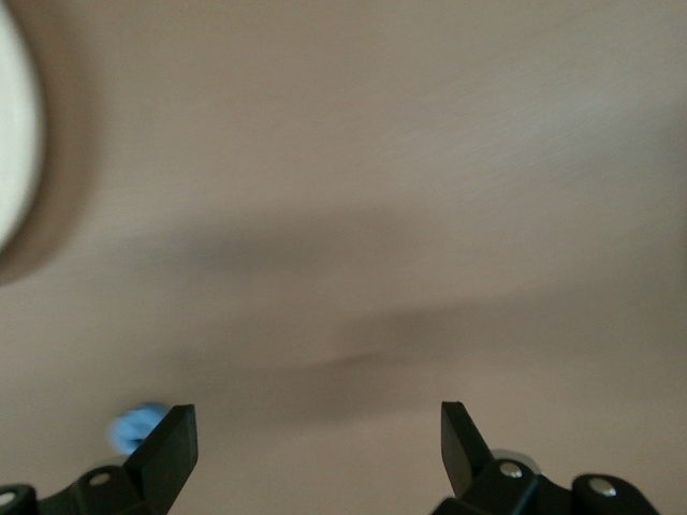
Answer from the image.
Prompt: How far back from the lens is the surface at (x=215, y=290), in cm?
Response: The surface at (x=215, y=290) sits about 22.5 centimetres away.

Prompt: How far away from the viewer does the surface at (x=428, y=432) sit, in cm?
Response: I'd say 22.6 centimetres.

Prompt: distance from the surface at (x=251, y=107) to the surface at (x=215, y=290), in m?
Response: 0.097 metres or so.

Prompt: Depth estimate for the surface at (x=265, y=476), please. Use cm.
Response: Around 23.9 centimetres.

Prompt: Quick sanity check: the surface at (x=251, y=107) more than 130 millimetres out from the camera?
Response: Yes.

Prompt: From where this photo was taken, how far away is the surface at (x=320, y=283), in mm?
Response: Close to 219 millimetres.

